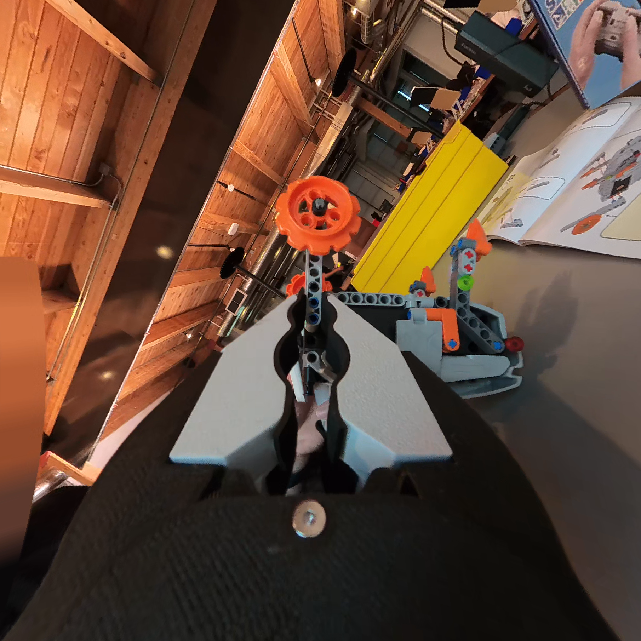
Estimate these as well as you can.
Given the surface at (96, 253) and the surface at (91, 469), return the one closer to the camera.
surface at (96, 253)
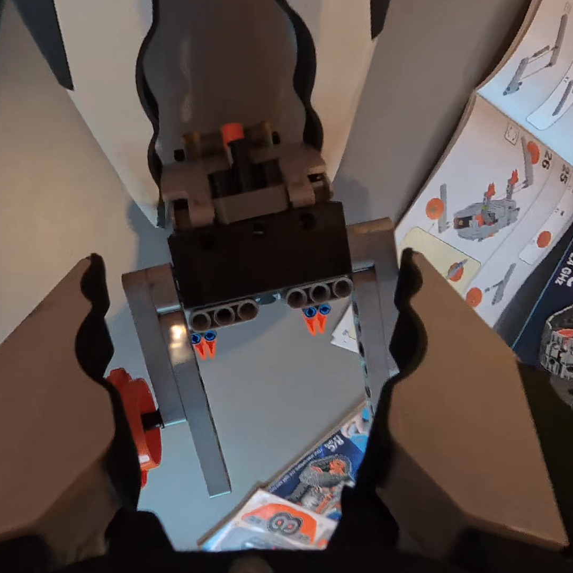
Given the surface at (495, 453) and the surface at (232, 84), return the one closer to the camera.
surface at (495, 453)
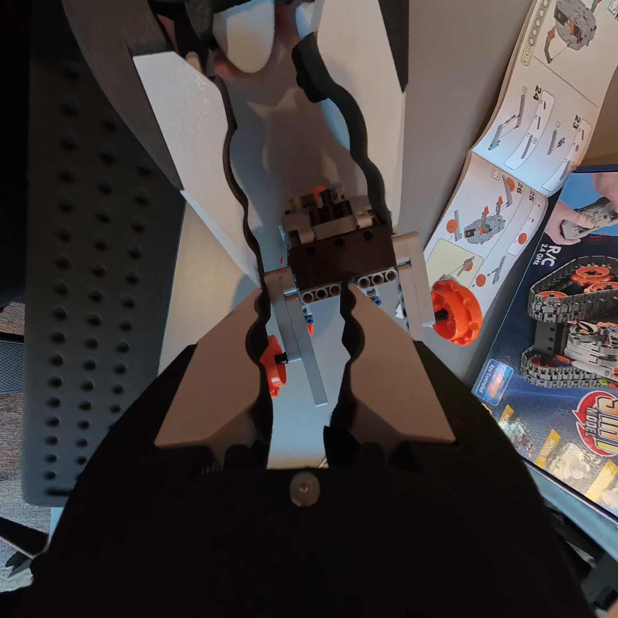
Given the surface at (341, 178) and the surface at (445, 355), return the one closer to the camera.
surface at (341, 178)
